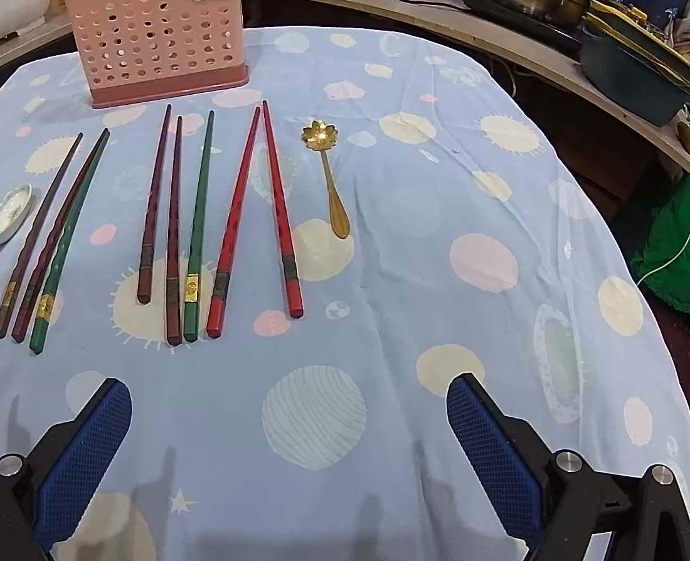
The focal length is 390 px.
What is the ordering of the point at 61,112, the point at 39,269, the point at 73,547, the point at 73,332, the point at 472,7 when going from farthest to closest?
the point at 472,7, the point at 61,112, the point at 39,269, the point at 73,332, the point at 73,547

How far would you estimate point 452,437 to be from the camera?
168mm

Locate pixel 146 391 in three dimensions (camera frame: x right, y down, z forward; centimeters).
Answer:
(-9.5, 5.5, 16.7)

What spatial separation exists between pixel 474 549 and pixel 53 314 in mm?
256

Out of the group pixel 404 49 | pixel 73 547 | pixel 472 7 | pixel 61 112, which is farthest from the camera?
pixel 472 7

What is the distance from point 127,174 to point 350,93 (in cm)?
23.4

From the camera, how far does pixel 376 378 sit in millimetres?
185

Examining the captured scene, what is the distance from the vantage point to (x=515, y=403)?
0.586 ft

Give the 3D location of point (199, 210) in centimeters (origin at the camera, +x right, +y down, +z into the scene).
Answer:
(-9.7, -4.7, 24.6)

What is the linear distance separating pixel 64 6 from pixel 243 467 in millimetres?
1088

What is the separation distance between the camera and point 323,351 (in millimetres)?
193

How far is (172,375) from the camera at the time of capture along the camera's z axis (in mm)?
175

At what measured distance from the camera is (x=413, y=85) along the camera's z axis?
0.389m

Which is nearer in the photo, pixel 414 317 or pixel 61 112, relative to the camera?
pixel 414 317

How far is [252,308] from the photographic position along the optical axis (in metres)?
0.206

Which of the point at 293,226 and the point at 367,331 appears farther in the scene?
the point at 293,226

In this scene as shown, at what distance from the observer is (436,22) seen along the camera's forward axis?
569 millimetres

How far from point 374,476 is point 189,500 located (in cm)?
8.1

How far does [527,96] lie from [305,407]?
0.735 metres

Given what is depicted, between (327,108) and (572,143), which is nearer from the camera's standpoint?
(327,108)

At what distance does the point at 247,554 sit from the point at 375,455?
0.070 m

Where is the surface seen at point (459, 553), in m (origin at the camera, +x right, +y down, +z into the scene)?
(0.054, 0.117, 0.133)

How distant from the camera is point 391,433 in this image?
0.550 feet
